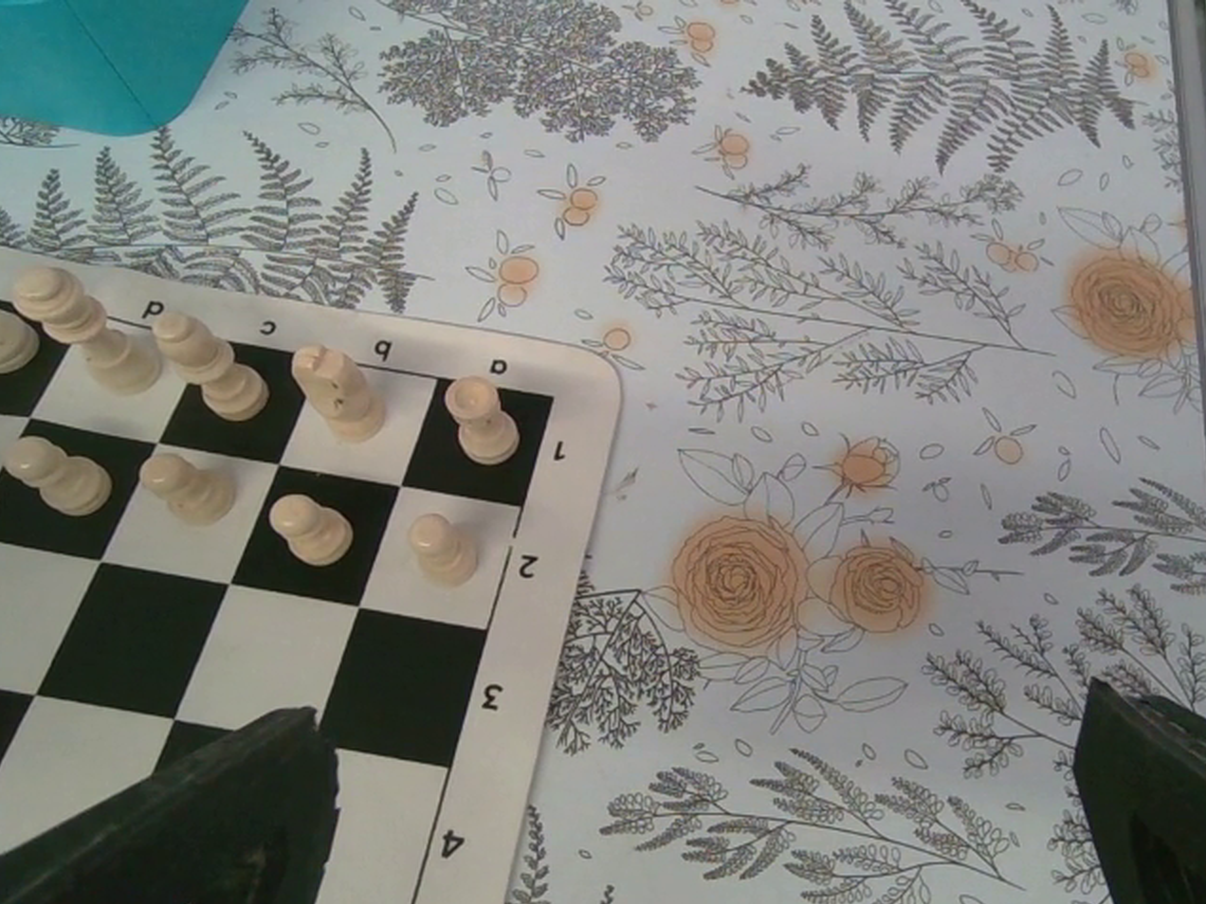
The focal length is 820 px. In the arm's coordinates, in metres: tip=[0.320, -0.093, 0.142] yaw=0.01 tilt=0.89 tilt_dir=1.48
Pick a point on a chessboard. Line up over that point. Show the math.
Chessboard: at (114, 630)
Spot straight below the gripper: (671, 801)
Error right in the picture ≈ -0.153 m
Error up in the picture ≈ 0.042 m
Picture right, in the arm's axes = (cos(yaw), sin(yaw)) = (cos(0.01), sin(0.01)) = (1.000, 0.010)
Picture up, in the arm's axes = (-sin(yaw), cos(yaw)) = (-0.010, 1.000)
Move = error right × picture right + error up × picture up = -0.153 × (1.000, 0.010) + 0.042 × (-0.010, 1.000) = (-0.153, 0.040) m
Target = tip + move = (0.320, -0.093) + (-0.153, 0.040) = (0.167, -0.053) m
Length of the move = √((-0.153)² + 0.040²) = 0.158 m
Lined up to begin with (within 0.02 m)? 0.158 ≥ 0.02, so no
